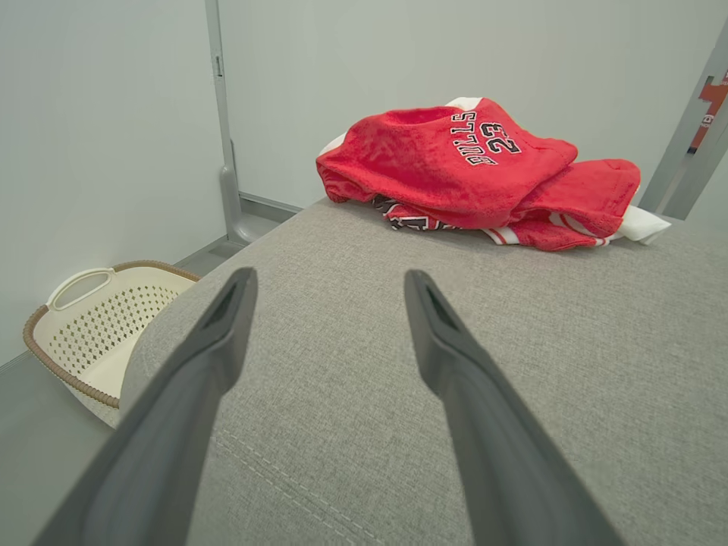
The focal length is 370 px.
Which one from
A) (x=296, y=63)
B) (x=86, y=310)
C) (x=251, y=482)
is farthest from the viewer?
(x=296, y=63)

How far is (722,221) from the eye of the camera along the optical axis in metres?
0.692

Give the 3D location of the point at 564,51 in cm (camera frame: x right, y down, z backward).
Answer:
(34.5, -38.3, -65.5)

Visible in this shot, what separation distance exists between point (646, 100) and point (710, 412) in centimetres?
62.1

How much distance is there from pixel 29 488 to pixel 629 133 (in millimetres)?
1075

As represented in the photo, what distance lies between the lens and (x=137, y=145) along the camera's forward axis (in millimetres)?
594

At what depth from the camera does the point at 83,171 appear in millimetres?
528

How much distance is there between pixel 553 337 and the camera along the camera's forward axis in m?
0.269

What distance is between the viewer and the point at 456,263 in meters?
0.330

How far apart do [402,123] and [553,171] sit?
0.455 ft

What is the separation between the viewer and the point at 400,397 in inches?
9.02

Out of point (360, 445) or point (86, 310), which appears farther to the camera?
point (86, 310)

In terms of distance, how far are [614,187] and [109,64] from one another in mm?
680

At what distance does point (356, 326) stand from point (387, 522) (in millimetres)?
119

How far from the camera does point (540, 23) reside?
0.647 m

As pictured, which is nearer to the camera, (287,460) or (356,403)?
(287,460)

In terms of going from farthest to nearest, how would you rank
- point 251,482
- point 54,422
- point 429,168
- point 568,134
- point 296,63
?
point 296,63
point 568,134
point 54,422
point 429,168
point 251,482

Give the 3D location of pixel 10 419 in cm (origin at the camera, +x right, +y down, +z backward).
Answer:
(-53.1, 22.4, -48.5)

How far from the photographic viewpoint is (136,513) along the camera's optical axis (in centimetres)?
5.0

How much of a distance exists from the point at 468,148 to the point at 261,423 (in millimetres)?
282

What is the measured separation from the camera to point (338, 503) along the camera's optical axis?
19.0cm

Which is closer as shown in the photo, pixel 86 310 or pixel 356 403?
pixel 356 403

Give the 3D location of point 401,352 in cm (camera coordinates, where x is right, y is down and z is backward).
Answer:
(2.4, 5.2, -25.2)
